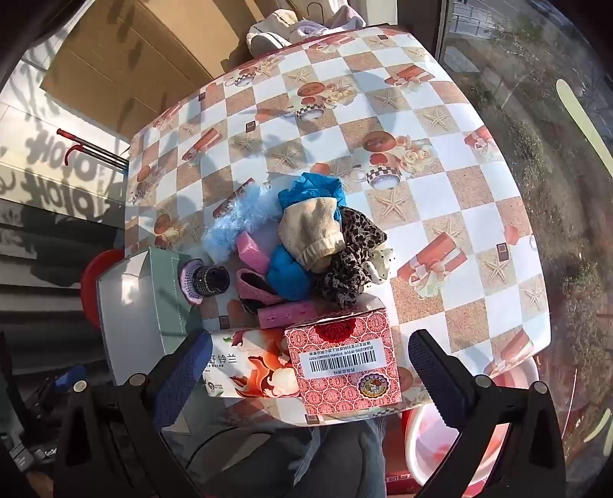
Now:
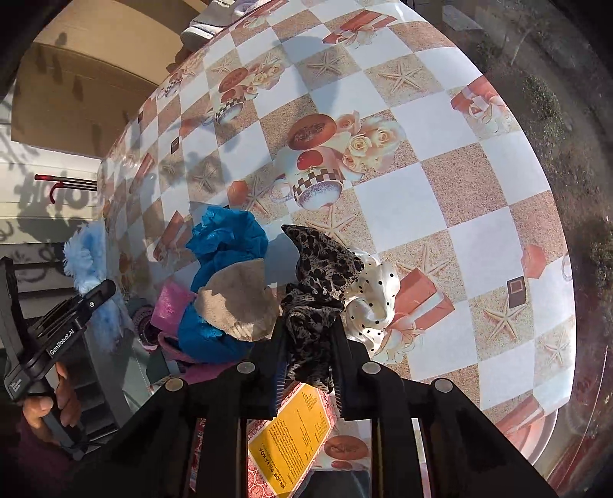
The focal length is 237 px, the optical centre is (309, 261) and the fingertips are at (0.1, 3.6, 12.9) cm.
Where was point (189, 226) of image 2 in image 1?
[267, 190]
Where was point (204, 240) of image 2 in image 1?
[299, 194]
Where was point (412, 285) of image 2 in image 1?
[441, 242]
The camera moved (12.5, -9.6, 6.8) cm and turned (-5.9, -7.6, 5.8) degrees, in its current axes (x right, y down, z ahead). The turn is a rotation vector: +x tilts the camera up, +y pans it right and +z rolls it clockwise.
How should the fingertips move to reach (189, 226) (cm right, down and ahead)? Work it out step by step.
Same point in image 1: (267, 190)
Lens distortion: too large to triangulate
Depth: about 28.4 cm
Right of the camera: about -16.0 cm
Down from the camera: about -4.7 cm
Offset = (right, down, depth) - fingertips = (-16.0, -4.7, 28.4) - (0.1, 3.6, 12.9) = (-16.1, -8.3, 15.5) cm
Would the fingertips close on that exact spot? no
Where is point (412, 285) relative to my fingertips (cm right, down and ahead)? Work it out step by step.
Same point in image 1: (441, 242)
Lens distortion: too large to triangulate
Depth: about 19.0 cm
Right of the camera: about 8.9 cm
Down from the camera: about 2.1 cm
Offset = (right, down, depth) - fingertips = (8.9, 2.1, 19.0) - (0.1, 3.6, 12.9) = (8.8, -1.5, 6.1) cm
Would the fingertips close on that exact spot? no
